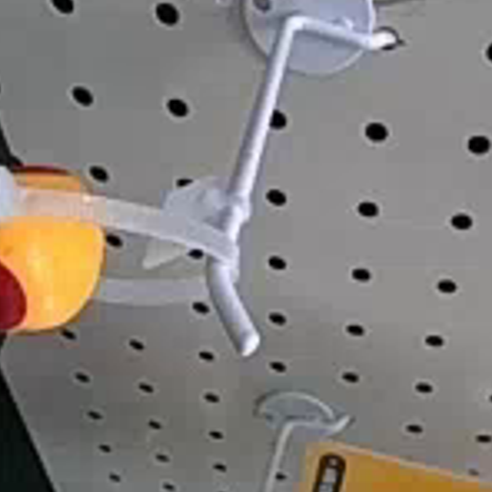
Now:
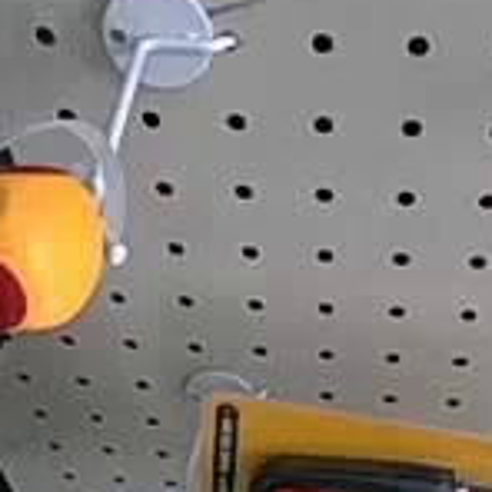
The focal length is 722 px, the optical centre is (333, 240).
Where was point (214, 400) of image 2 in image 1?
[320, 448]
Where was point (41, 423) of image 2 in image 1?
[93, 424]
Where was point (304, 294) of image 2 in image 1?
[413, 324]
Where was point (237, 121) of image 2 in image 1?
[378, 131]
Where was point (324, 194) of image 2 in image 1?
[461, 221]
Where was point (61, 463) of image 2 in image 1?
[109, 465]
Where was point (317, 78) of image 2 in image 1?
[486, 89]
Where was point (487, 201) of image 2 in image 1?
out of view
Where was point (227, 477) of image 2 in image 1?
out of view
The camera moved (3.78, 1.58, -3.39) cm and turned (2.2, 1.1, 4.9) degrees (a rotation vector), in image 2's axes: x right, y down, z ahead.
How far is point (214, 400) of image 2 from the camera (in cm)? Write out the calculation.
Match in image 1: (320, 448)
Lens distortion: small
Without the rotation = (320, 448) rotated by (-2.2, -1.1, -4.9) degrees = (325, 479)
Parallax in x = 325 - 214 = 111 px
Pixels from centre = 325 - 333 = -8 px
Depth = (focal length * move right - pixels from centre * move ahead) / parallax = (722 * 3.78 - (-8) * (-3.39)) / 111 = (2729.16 - 27.12) / 111 = 2702.04 / 111 = 24.3 cm
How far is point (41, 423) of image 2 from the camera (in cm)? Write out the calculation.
Match in image 1: (93, 424)
Lens distortion: small
Without the rotation = (93, 424) rotated by (-2.2, -1.1, -4.9) degrees = (93, 476)
Parallax in y = 476 - 423 = 53 px
Pixels from centre = 476 - 240 = 236 px
Depth = (focal length * move down - pixels from centre * move ahead) / parallax = (722 * 1.58 - 236 * (-3.39)) / 53 = (1140.76 - (-800.04)) / 53 = 1940.8 / 53 = 36.6 cm
